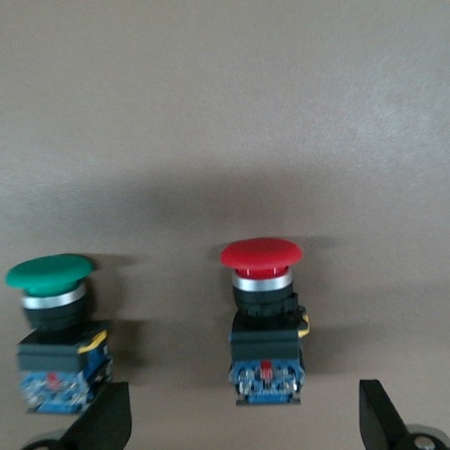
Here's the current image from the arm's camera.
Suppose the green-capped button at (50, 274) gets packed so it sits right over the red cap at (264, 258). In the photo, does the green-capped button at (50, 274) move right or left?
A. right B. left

A.

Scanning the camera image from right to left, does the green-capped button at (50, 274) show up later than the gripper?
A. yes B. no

A.

